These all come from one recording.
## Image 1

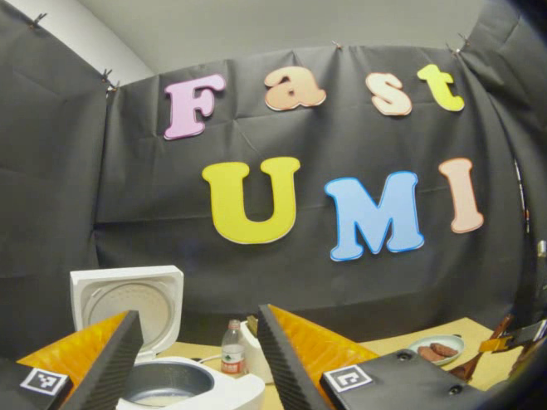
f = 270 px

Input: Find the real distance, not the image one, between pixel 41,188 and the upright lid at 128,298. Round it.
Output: Roughly 0.65 metres
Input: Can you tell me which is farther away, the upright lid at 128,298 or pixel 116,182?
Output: Pixel 116,182
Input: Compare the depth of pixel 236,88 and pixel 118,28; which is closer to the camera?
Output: Pixel 236,88
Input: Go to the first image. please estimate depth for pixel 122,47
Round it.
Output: Roughly 2.06 metres
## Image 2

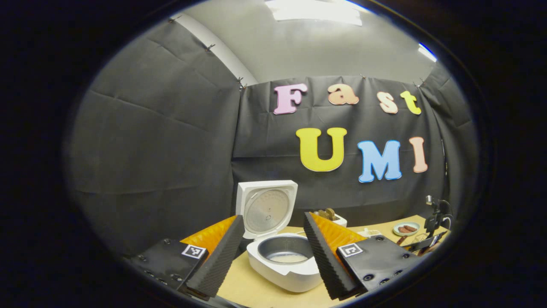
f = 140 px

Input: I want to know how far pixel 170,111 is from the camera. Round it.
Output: Roughly 0.52 metres
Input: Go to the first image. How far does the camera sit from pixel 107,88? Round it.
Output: Roughly 1.17 metres
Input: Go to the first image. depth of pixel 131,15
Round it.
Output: Roughly 1.69 metres
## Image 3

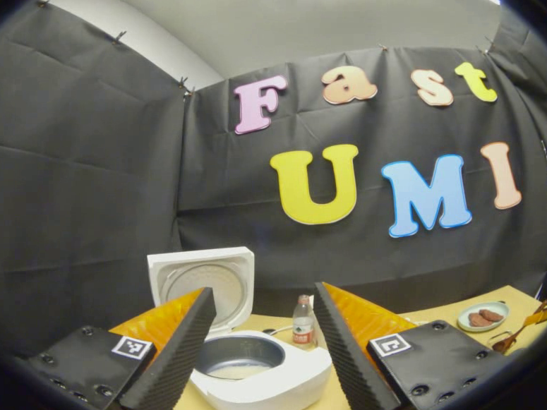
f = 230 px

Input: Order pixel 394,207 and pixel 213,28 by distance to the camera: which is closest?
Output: Pixel 394,207
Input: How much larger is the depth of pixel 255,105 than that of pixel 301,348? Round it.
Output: Roughly 0.46 metres
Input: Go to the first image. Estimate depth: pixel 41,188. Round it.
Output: Roughly 0.68 metres
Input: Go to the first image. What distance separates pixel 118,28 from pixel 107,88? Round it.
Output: Roughly 1.61 metres
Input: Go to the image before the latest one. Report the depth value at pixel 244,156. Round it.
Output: Roughly 1.06 metres
